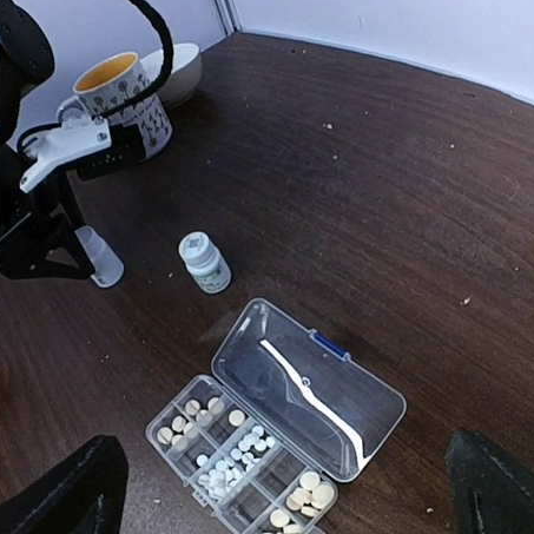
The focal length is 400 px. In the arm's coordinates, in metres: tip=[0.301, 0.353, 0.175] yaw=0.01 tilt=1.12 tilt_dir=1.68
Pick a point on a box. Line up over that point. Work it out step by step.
Box: at (328, 413)
Where the gripper would land: (341, 499)
Gap right in the picture ≈ -0.003 m
Gap up in the picture ≈ 0.055 m
Picture right, in the arm's axes = (cos(yaw), sin(yaw)) = (cos(0.01), sin(0.01)) = (1.000, 0.010)
Picture up, in the arm's axes = (-sin(yaw), cos(yaw)) = (-0.010, 1.000)
Move = gap right × picture right + gap up × picture up = -0.003 × (1.000, 0.010) + 0.055 × (-0.010, 1.000) = (-0.004, 0.055) m
Target = tip + move = (0.301, 0.353) + (-0.004, 0.055) = (0.297, 0.408) m
Distance to move = √((-0.004)² + 0.055²) = 0.055 m
Lined up already (within 0.02 m)? 0.055 ≥ 0.02, so no
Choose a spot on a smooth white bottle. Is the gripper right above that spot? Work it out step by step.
Smooth white bottle: at (202, 257)
Where the gripper would land: (341, 499)
Gap right in the picture ≈ -0.086 m
Gap up in the picture ≈ 0.170 m
Picture right, in the arm's axes = (cos(yaw), sin(yaw)) = (cos(0.01), sin(0.01)) = (1.000, 0.010)
Picture up, in the arm's axes = (-sin(yaw), cos(yaw)) = (-0.010, 1.000)
Move = gap right × picture right + gap up × picture up = -0.086 × (1.000, 0.010) + 0.170 × (-0.010, 1.000) = (-0.088, 0.169) m
Target = tip + move = (0.301, 0.353) + (-0.088, 0.169) = (0.213, 0.522) m
Distance to move = √((-0.088)² + 0.169²) = 0.191 m
Lined up (within 0.02 m)? 0.191 ≥ 0.02, so no
